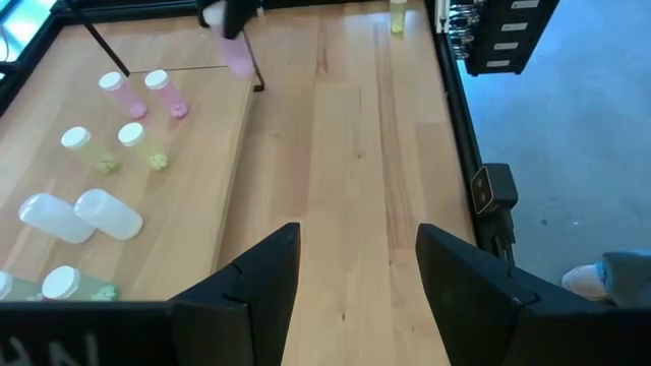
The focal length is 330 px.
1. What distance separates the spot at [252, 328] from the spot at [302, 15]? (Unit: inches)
~25.4 inches.
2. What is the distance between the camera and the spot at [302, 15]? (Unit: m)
~0.609 meters.
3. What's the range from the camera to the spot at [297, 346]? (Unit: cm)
~32.7 centimeters.
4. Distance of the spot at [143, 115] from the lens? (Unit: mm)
~447 millimeters.
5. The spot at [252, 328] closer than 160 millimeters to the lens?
Yep.
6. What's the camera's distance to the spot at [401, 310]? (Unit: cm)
~33.6 centimeters.
